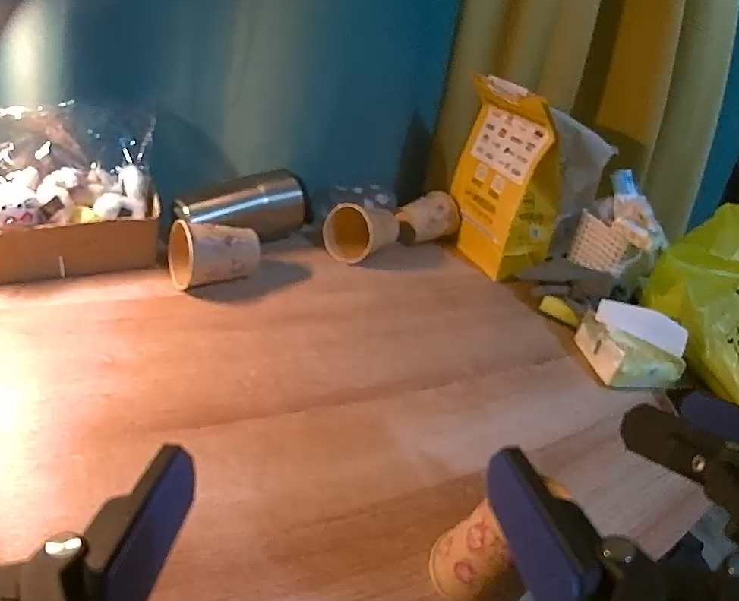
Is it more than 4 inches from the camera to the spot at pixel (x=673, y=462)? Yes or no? Yes
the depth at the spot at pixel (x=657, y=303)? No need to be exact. 51 centimetres
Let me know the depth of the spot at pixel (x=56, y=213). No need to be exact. 39 centimetres
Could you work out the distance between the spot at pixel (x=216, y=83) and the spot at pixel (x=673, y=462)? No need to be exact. 59 centimetres
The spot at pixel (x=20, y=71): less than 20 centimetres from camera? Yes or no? No
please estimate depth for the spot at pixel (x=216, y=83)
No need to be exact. 52 centimetres
